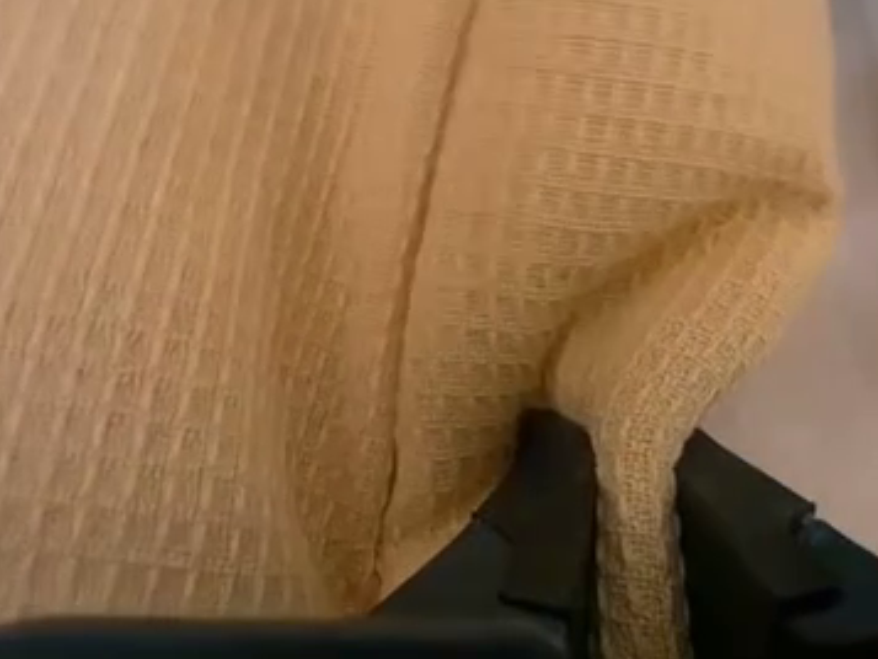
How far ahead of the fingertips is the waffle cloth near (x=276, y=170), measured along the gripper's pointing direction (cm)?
1.7 cm
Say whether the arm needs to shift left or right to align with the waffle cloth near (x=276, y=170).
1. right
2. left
2
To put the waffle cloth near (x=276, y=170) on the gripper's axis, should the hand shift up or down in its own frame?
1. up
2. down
1
